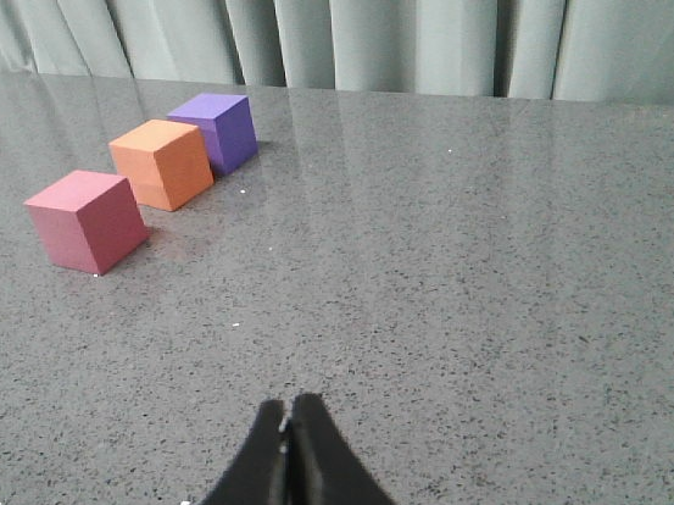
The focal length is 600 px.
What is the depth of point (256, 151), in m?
0.633
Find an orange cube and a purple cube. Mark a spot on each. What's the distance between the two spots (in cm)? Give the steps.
Orange cube: at (161, 155), depth ≈ 52.8 cm
Purple cube: at (221, 115), depth ≈ 57.3 cm
Difference in the image plane ≈ 6.7 cm
Depth difference = 57.3 - 52.8 = 4.5 cm
Total distance = √(difference in the image plane² + depth difference²) = √(6.7² + 4.5²) = 8.1 cm
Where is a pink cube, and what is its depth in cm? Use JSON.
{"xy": [85, 216], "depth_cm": 45.7}
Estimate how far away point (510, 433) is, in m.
0.301
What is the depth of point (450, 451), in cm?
29.8
